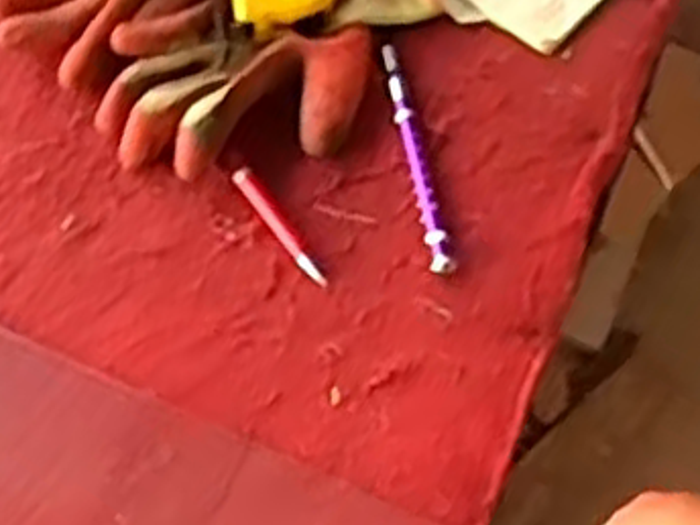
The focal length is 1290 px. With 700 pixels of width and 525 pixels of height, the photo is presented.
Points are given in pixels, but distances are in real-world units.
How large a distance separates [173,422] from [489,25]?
337 millimetres

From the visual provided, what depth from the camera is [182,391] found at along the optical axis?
2.264 ft

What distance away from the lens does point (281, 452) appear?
67.2 centimetres

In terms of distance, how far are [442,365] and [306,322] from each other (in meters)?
0.08

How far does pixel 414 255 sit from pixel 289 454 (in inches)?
5.64

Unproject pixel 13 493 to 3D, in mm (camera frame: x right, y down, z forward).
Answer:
(-169, 116, 657)

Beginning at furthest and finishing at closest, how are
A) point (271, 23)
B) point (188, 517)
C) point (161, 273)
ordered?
point (271, 23)
point (161, 273)
point (188, 517)

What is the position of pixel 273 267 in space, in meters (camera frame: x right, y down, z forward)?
(-0.043, 0.003, 0.733)

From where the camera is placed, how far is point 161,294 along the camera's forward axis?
0.73m

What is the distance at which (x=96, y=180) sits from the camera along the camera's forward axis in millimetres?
765

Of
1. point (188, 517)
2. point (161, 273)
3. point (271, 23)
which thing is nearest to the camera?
point (188, 517)

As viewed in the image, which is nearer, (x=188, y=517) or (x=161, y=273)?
(x=188, y=517)

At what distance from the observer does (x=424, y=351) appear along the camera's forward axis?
70.7 cm

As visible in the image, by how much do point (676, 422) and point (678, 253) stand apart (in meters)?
0.26

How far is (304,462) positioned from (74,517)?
4.64 inches

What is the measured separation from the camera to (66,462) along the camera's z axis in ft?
2.19

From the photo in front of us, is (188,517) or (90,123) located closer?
(188,517)

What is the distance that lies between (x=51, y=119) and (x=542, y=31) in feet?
1.03

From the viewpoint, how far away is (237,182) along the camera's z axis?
0.76m

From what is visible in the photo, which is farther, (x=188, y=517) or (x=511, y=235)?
(x=511, y=235)

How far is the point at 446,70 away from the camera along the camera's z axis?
32.16 inches

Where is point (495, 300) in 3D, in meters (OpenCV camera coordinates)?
(0.083, 0.021, 0.730)

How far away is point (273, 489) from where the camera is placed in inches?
26.05
